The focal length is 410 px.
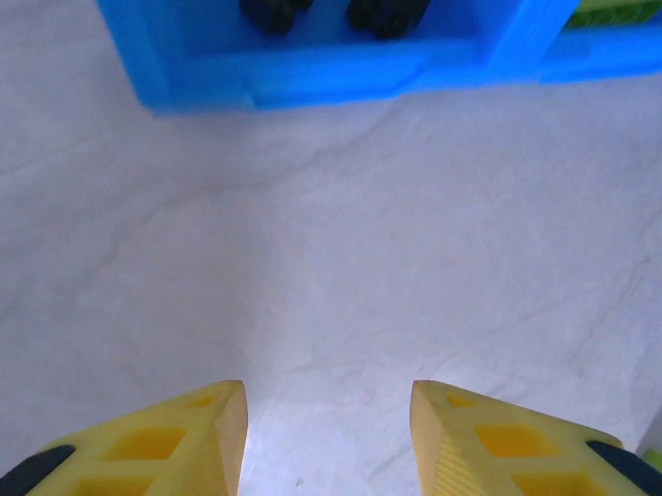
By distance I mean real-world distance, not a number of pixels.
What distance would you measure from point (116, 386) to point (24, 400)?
4.4 cm

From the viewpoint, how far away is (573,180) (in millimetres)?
250

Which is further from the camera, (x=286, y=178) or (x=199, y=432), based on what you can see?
(x=286, y=178)

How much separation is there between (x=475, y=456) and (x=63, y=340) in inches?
8.31

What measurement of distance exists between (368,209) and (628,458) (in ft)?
0.58

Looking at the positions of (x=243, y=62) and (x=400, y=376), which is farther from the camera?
(x=400, y=376)

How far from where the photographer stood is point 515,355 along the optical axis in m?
0.26

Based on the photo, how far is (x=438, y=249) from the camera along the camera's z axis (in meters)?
0.24

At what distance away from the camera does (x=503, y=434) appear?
0.231 ft

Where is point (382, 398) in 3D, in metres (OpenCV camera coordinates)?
(0.034, 0.089, 0.243)

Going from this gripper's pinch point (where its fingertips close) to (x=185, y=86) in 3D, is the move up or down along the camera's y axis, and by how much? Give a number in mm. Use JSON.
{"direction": "up", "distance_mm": 95}

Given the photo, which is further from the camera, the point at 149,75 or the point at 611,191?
the point at 611,191

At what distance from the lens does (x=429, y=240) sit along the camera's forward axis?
0.775 ft

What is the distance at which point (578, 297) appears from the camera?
262mm

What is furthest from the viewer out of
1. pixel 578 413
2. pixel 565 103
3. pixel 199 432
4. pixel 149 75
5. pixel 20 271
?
pixel 578 413

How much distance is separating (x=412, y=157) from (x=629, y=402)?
0.23m

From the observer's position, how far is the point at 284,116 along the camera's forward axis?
8.31 inches

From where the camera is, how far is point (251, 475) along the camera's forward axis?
0.23m

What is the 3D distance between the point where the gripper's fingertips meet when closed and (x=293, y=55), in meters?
0.12

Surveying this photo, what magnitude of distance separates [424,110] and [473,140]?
0.113ft

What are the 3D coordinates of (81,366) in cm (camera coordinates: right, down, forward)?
(-12.5, 6.0, 20.7)

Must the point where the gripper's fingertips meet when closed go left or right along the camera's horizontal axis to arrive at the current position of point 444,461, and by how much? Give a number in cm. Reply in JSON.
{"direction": "right", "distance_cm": 2.0}

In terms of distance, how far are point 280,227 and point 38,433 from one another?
6.44 inches

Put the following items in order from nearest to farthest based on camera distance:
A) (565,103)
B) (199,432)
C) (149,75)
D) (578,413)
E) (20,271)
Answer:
(199,432)
(149,75)
(20,271)
(565,103)
(578,413)

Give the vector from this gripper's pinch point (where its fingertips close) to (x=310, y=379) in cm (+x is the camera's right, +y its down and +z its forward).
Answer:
(-0.9, 4.0, 14.0)

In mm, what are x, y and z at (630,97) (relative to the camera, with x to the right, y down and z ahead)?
(191, -95, 251)

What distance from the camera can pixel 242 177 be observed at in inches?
8.31
